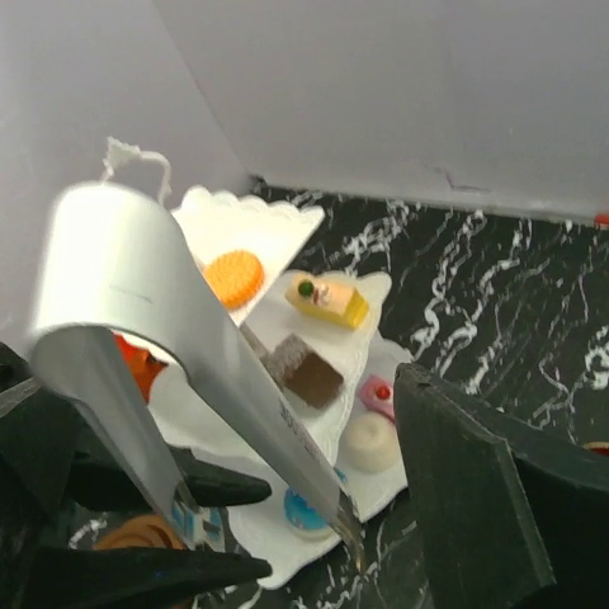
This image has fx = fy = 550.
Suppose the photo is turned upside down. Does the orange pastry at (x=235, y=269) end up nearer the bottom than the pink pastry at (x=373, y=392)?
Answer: Yes
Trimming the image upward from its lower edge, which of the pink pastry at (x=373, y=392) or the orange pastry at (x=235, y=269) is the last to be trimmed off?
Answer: The orange pastry
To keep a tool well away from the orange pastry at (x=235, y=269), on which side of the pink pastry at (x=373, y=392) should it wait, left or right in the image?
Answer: Right
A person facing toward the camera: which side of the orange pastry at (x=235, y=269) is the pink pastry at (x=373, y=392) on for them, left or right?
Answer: Left
